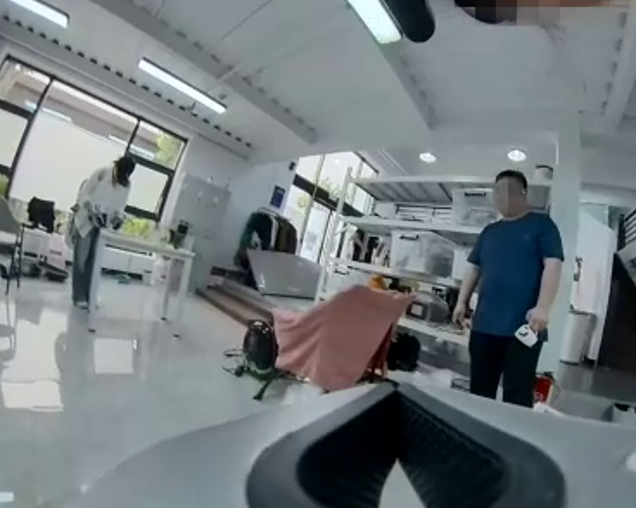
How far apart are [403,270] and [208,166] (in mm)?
4321

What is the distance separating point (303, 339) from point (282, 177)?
5.09m

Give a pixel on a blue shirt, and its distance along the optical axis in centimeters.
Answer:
(510, 285), 112.7 centimeters

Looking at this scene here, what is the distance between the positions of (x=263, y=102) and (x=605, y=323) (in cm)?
559.7

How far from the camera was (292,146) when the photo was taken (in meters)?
4.36

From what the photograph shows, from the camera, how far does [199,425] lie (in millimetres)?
1202

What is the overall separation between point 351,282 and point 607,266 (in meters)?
3.62

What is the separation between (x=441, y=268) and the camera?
174.8 centimetres

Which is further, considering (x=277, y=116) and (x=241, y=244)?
(x=241, y=244)

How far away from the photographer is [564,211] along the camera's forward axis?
59.27 inches

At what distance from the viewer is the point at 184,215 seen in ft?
13.83

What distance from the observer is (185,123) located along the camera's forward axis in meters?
4.24

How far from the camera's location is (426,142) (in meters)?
2.72

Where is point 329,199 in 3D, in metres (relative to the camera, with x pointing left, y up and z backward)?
(-0.277, 1.483, -7.088)

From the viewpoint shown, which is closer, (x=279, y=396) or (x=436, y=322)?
(x=279, y=396)

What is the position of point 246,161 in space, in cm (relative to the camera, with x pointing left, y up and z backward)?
(149.7, 184.9, -527.0)

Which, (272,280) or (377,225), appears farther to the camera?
(272,280)

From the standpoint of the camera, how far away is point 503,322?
114.0cm
